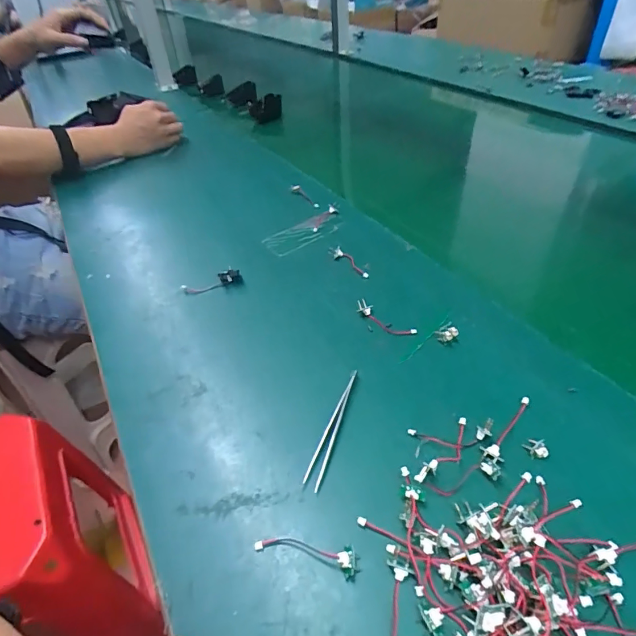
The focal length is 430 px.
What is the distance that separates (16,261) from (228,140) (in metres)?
0.53

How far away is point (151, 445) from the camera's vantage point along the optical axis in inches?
12.93

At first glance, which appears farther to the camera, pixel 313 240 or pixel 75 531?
pixel 75 531

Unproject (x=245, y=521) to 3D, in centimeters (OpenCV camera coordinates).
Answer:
(-4.7, 13.1, 27.8)

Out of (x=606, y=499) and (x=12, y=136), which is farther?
(x=12, y=136)

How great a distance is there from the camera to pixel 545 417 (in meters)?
0.32

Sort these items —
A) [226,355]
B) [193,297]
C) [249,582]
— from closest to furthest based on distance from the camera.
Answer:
1. [249,582]
2. [226,355]
3. [193,297]

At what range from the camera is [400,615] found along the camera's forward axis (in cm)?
23.3

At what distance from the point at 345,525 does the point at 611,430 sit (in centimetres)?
20.2

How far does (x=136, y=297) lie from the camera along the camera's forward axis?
0.49m

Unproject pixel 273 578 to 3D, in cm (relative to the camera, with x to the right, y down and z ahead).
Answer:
(-2.6, 15.1, 25.2)

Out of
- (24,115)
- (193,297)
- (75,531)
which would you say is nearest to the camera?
(193,297)

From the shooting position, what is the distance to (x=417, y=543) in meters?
0.26

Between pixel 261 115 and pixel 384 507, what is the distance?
980 mm

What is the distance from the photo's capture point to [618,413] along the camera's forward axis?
32.0 cm

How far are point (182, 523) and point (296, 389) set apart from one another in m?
0.13

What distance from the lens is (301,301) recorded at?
44.3 cm

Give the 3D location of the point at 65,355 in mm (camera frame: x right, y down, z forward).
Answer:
(-849, 125, 1456)

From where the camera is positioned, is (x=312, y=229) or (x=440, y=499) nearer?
(x=440, y=499)

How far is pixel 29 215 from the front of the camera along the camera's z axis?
3.623ft

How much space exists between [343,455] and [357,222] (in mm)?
329

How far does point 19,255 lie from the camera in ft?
3.08

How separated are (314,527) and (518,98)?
3.805 feet
